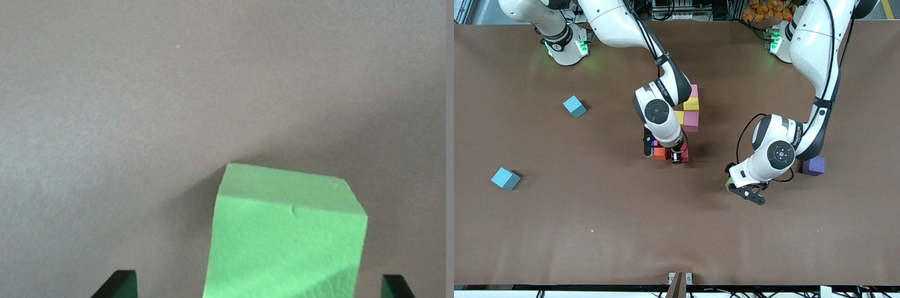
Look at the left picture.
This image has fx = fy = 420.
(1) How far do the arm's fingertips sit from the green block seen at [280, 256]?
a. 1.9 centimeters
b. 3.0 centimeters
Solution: b.
